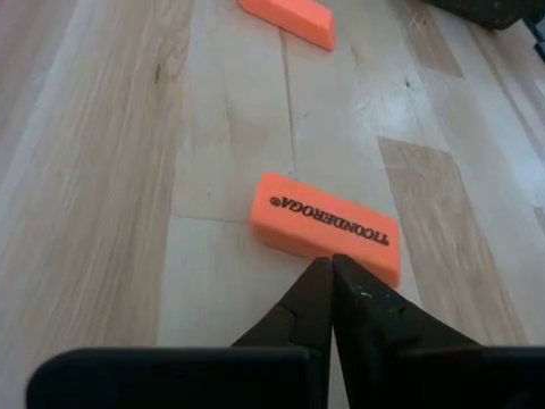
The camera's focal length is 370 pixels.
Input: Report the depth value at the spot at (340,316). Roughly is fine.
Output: approx. 9 centimeters
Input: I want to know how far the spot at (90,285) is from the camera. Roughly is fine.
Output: approx. 13 centimeters
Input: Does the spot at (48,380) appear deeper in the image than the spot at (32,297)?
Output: no
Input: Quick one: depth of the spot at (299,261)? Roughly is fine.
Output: approx. 16 centimeters
